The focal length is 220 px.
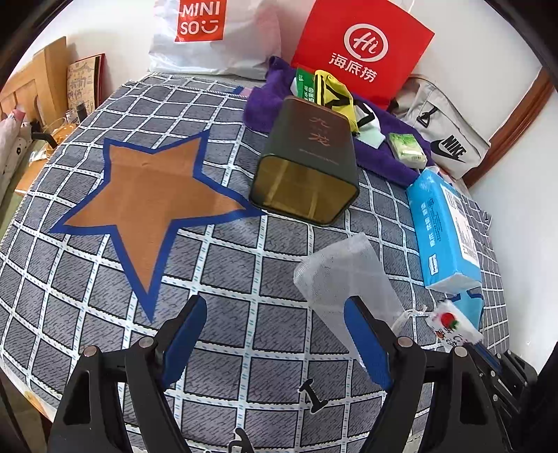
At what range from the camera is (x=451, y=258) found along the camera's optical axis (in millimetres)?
173

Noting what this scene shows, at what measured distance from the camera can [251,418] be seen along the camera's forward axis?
0.110m

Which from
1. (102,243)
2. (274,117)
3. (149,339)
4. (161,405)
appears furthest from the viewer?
(274,117)

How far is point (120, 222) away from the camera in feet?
0.468

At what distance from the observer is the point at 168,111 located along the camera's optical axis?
0.218m

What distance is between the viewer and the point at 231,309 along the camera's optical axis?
142 mm

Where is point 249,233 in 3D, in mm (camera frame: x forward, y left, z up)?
(174, 21, 7)

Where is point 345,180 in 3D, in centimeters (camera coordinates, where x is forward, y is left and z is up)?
(14.7, -5.1, 4.5)

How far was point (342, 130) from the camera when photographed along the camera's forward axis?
0.183 meters

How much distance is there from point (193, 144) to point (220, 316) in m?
0.174

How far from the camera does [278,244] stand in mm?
178

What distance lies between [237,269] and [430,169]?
388 millimetres

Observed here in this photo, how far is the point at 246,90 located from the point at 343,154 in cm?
23.8

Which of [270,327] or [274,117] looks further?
[274,117]

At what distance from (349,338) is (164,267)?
155 mm

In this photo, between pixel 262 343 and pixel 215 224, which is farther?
pixel 215 224

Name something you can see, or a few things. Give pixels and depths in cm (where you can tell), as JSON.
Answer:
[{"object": "white Miniso bag", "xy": [209, 35]}, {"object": "dark tin", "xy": [309, 167], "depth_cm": 14.3}, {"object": "red paper bag", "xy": [359, 52]}, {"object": "orange star", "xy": [150, 195], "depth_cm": 16.1}, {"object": "purple towel", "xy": [265, 105], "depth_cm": 20.6}, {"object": "grey Nike bag", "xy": [450, 146]}]

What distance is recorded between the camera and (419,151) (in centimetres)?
28.4
